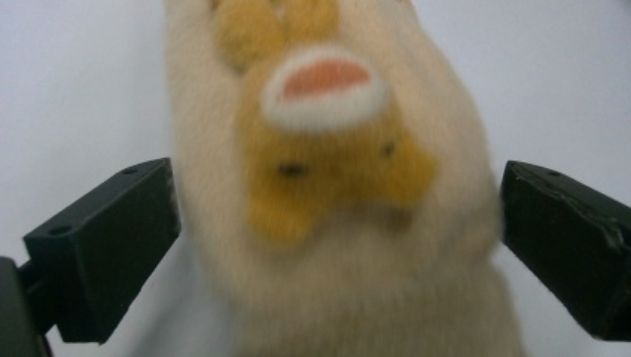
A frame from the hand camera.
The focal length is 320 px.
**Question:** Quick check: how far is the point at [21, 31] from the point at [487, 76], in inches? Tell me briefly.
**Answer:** The real-world distance between the point at [21, 31] and the point at [487, 76] is approximately 7.8 inches.

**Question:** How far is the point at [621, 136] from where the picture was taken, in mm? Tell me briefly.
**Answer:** The distance from the camera to the point at [621, 136] is 146 millimetres.

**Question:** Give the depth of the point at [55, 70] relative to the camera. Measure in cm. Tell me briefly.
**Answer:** The distance from the camera to the point at [55, 70] is 12.6 centimetres.

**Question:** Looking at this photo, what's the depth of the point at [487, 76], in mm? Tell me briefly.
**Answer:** The range from the camera to the point at [487, 76] is 146 millimetres.

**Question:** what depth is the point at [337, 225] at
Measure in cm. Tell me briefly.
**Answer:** The point at [337, 225] appears at a camera distance of 7.2 centimetres.

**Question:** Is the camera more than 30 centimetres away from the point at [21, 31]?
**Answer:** No.

